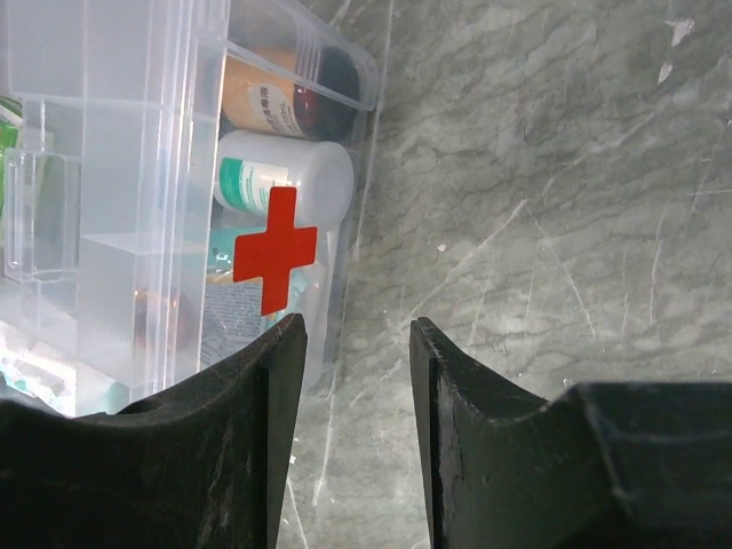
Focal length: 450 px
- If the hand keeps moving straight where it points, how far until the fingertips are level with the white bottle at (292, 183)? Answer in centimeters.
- 8.2cm
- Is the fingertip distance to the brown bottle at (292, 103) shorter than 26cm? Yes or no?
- yes
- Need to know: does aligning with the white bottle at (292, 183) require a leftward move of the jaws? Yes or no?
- yes
